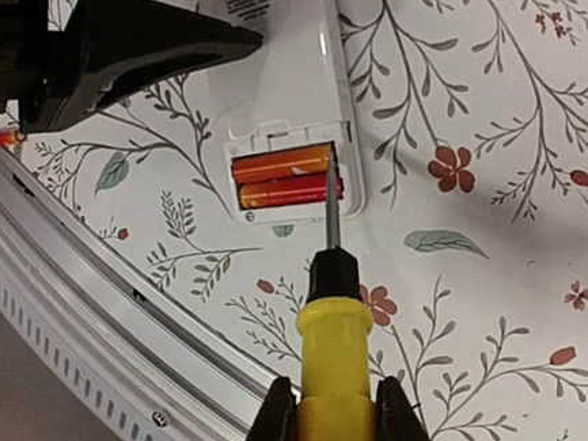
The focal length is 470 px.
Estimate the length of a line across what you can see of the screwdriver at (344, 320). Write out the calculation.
Real size ≈ 1.7 cm
Endpoints: (298, 320), (371, 320)
Size in pixels = 371 − 298 = 73 px
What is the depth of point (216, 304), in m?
0.208
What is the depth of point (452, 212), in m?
0.168
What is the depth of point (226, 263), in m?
0.204
